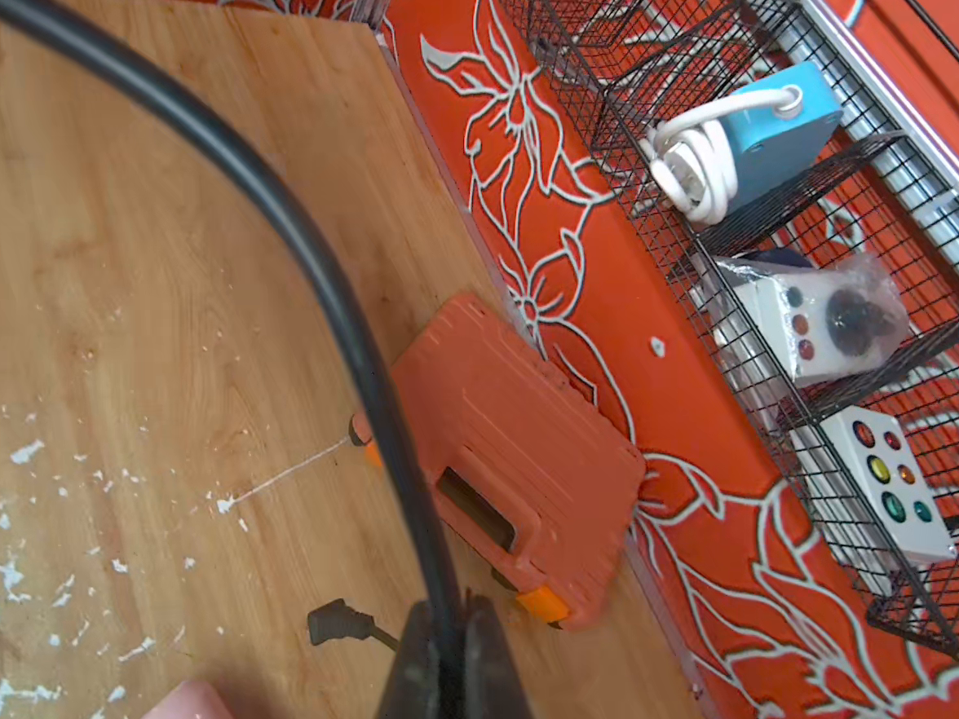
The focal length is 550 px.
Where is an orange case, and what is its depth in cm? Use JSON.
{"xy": [514, 439], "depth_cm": 51.9}
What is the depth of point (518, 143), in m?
0.663
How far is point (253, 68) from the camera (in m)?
0.672
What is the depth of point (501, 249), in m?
0.712
